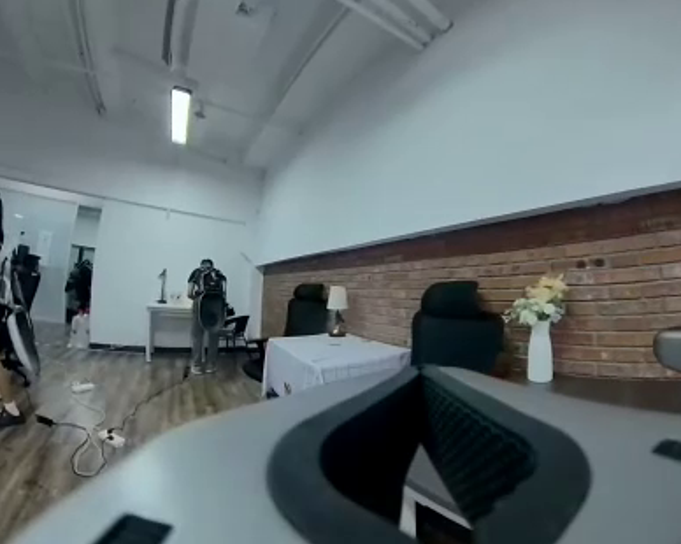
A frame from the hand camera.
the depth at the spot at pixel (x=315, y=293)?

243.5 cm

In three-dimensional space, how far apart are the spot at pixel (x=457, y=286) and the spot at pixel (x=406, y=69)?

155.4 cm

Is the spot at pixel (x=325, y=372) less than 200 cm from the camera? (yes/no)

yes

